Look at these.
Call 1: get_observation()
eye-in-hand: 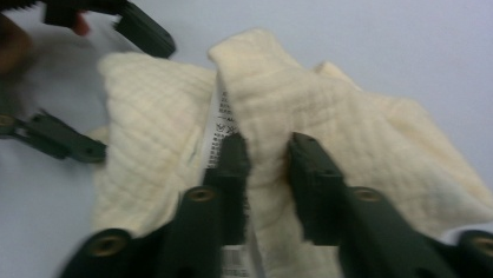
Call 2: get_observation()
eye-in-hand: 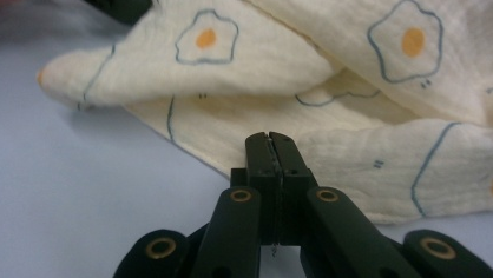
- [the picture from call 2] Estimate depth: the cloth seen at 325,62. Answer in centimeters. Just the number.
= 11.6
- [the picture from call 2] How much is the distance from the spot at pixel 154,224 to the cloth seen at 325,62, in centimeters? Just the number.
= 10.5
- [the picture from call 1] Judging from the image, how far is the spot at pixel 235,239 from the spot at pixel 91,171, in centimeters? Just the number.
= 11.5
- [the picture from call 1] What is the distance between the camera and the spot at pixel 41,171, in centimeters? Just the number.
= 15.0
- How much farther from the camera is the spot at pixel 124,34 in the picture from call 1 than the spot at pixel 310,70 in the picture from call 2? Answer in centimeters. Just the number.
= 6.0
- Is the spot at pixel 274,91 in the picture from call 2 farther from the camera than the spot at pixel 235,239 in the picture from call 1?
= yes
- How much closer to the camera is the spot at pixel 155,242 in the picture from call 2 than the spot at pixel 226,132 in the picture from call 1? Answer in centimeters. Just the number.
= 6.1
